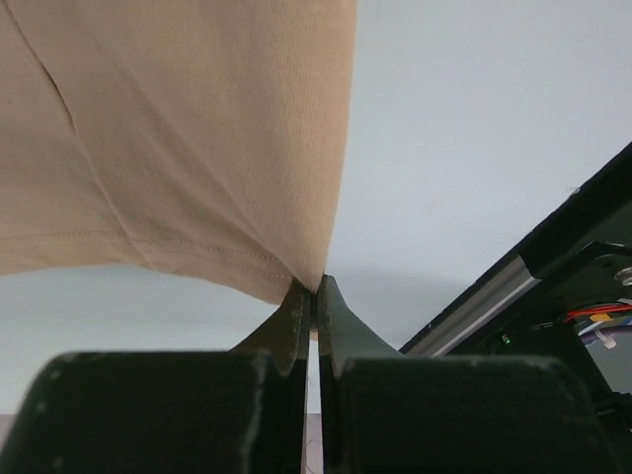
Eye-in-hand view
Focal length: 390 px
Which has the lower depth value, pixel (319, 257) or pixel (39, 347)? Reply in plain English.
Answer: Pixel (319, 257) is closest.
Out of pixel (381, 265) and pixel (89, 67), which one is the farther away? Reply in plain English.
Answer: Looks like pixel (381, 265).
What's the depth to pixel (444, 254)? Reply in plain English.
Answer: I'd estimate 9.1 inches.
Let me know whether pixel (262, 98) is farther from the camera than 2.7 inches.
Answer: yes
Let me know the depth of pixel (547, 20). Reply in plain English.
Answer: It's 5.3 inches away.
